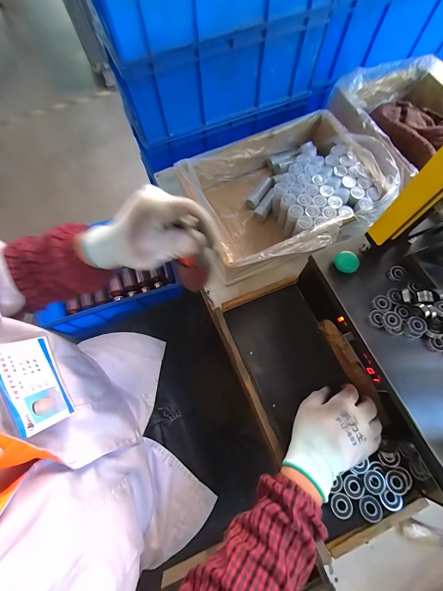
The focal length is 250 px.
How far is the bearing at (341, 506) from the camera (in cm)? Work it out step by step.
Edge pixels: (341, 492), (341, 520)
Real span ≈ 4.1 cm
Span in pixels = 520 - 492 = 28 px
Depth = focal length · real span / span in pixels = 250 · 4.1 / 28 = 36.6 cm
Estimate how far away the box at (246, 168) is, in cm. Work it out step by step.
Edge pixels: (213, 218), (389, 150)
Real span ≈ 40.4 cm
Span in pixels = √((389 - 213)² + (218 - 150)²) = 189 px
Depth = focal length · real span / span in pixels = 250 · 40.4 / 189 = 53.4 cm
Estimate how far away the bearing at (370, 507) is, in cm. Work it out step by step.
Edge pixels: (370, 495), (370, 523)
Real span ≈ 4.1 cm
Span in pixels = 523 - 495 = 28 px
Depth = focal length · real span / span in pixels = 250 · 4.1 / 28 = 36.6 cm
